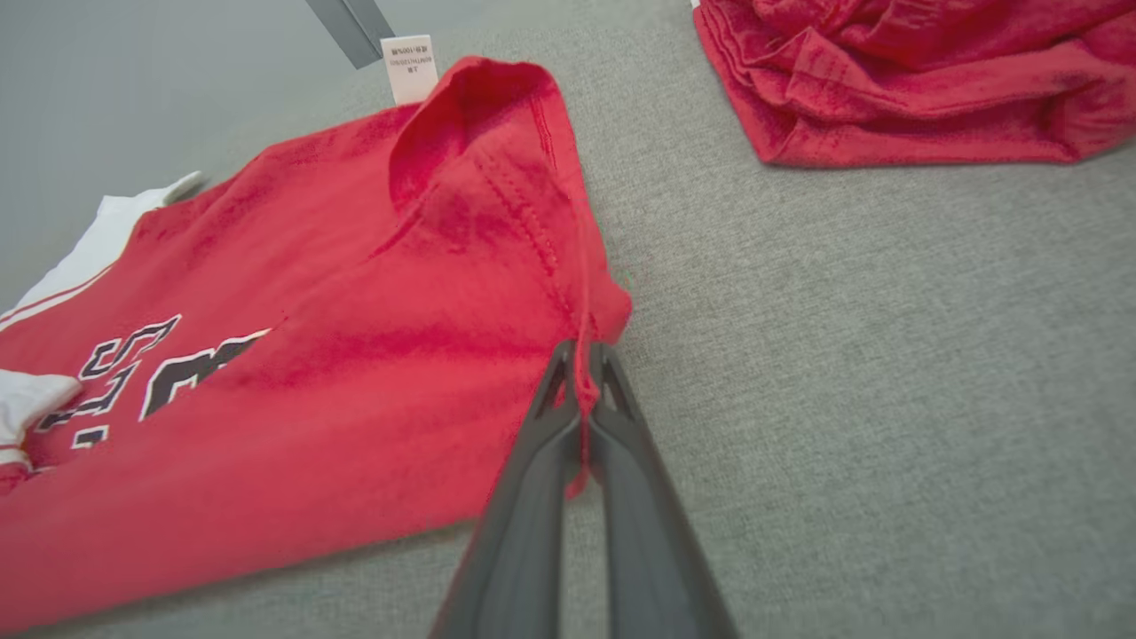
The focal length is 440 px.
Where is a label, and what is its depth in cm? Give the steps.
Pixel: (408, 66)
Endpoints: (388, 73), (434, 63)
Apparent span = √((434 - 388)² + (73 - 63)²) = 47 px
Physical span ≈ 2.4 cm
Distance from the camera = focal length × physical span / apparent span = 440 × 2.4 / 47 = 22.5 cm
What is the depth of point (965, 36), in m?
0.148
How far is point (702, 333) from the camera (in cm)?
14.6
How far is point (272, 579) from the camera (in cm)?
15.3
